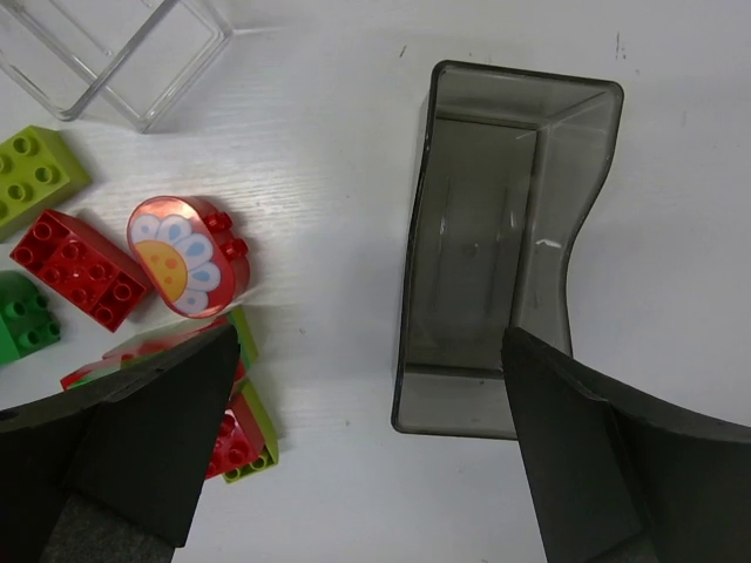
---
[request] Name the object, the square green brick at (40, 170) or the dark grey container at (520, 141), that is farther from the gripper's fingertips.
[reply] The square green brick.
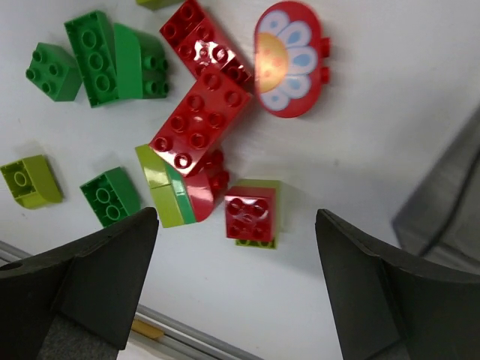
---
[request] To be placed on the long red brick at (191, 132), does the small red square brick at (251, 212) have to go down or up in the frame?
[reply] Up.
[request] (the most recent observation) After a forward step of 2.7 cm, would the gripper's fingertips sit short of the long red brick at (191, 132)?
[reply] Yes.
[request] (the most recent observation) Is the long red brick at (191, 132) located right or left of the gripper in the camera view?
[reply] Left.
